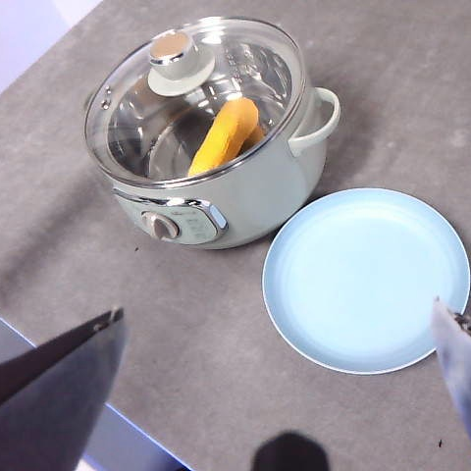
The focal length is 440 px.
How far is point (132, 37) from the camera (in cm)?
79.0
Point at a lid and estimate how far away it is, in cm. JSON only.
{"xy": [154, 108], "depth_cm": 52.1}
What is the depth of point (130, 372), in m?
0.461
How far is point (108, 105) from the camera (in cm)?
48.3
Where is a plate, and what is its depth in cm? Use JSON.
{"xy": [357, 269], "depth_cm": 45.3}
